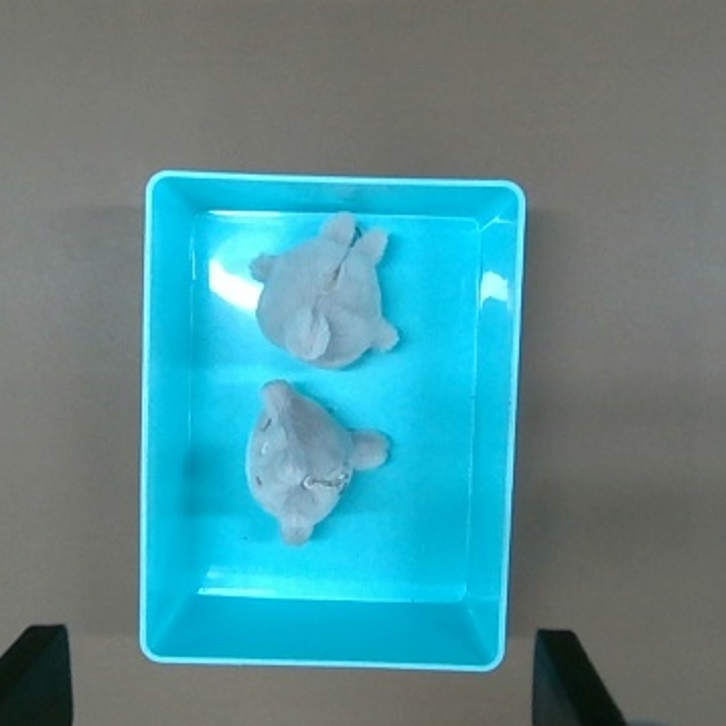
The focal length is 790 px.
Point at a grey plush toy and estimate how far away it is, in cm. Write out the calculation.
Location: (301, 459)
Endpoints: (260, 416), (340, 494)
Size in pixels = √((340 - 260)² + (494 - 416)²) = 112 px
True size ≈ 7.9 cm
Distance = focal length · true size / size in pixels = 790 · 7.9 / 112 = 55.7 cm
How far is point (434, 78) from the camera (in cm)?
59.1
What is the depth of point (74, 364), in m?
0.602
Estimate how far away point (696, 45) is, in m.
0.591
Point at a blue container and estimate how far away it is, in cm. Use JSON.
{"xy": [396, 583], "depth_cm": 61.7}
